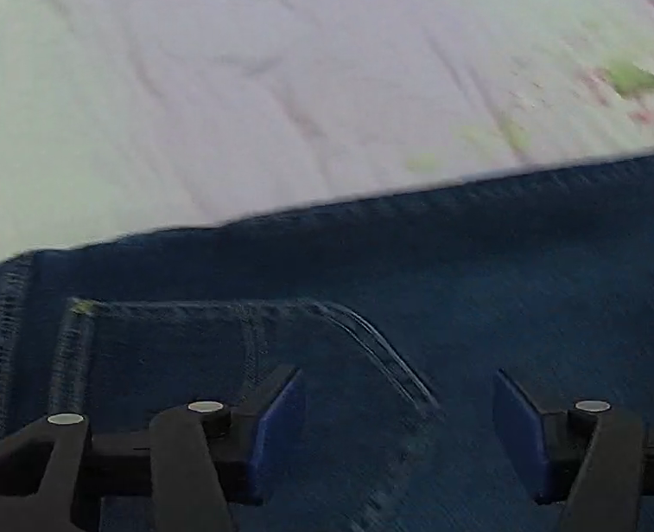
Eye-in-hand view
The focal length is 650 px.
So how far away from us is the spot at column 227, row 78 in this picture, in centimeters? around 42.4 cm
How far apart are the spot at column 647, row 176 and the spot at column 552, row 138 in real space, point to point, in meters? around 0.066 m
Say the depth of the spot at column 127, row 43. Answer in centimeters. around 45.1 cm
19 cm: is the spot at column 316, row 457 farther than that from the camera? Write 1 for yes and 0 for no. 1
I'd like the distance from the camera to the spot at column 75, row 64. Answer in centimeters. around 44.2 cm
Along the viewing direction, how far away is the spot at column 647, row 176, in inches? around 13.3 in
